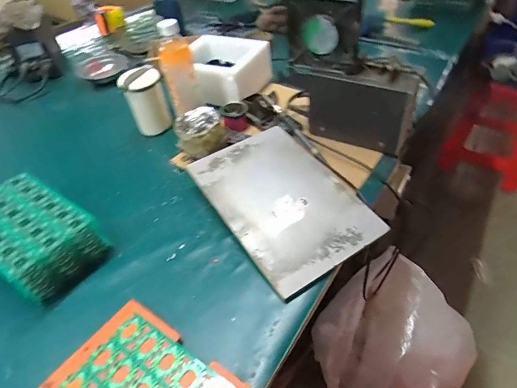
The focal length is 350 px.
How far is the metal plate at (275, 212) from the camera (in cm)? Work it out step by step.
Opposite edges: (244, 139), (337, 265)
True span ≈ 25.9 cm
Apparent span = √((337 - 244)² + (265 - 139)²) = 157 px
Depth = focal length × true span / apparent span = 350 × 25.9 / 157 = 57.7 cm
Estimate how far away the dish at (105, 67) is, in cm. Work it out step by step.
Opposite edges: (75, 72), (129, 61)
True span ≈ 15.7 cm
Apparent span = √((129 - 75)² + (72 - 61)²) = 55 px
Depth = focal length × true span / apparent span = 350 × 15.7 / 55 = 99.9 cm
